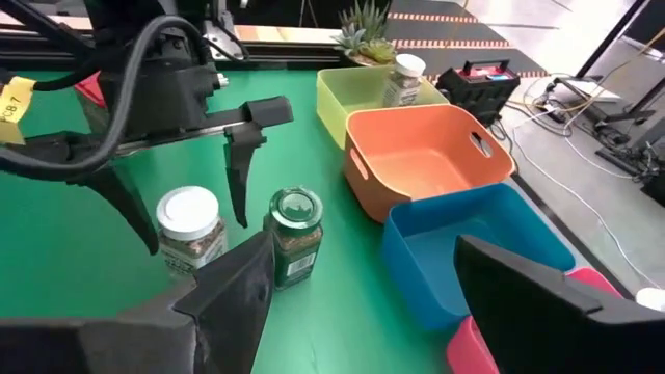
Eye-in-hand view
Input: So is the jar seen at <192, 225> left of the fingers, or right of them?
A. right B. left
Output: B
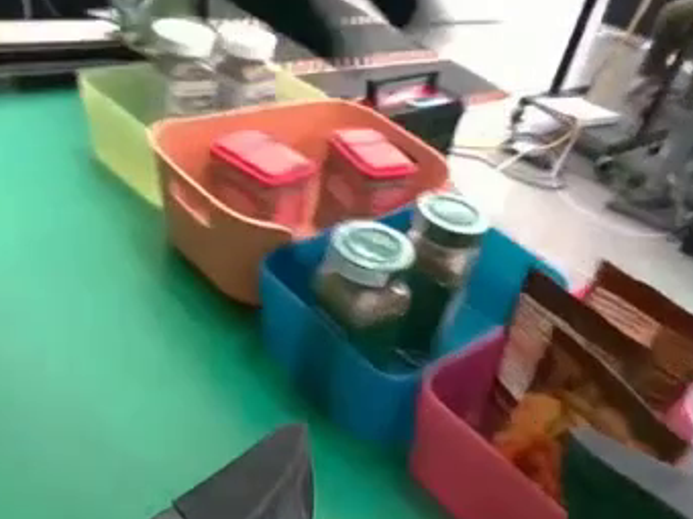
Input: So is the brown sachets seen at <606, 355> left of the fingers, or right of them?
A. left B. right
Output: B
